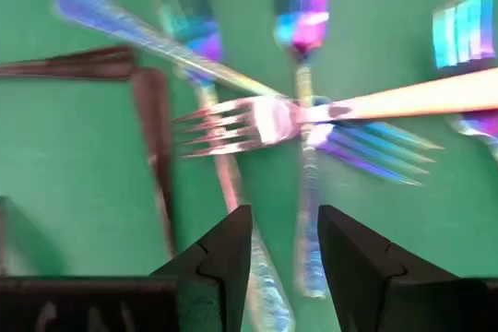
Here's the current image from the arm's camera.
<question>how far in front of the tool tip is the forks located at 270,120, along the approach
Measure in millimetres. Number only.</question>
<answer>54</answer>
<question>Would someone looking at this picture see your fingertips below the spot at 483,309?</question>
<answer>no</answer>
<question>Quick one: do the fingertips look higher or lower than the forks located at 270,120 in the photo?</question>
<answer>lower</answer>
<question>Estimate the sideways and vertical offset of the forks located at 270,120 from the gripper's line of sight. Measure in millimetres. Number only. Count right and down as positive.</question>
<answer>-1, -25</answer>
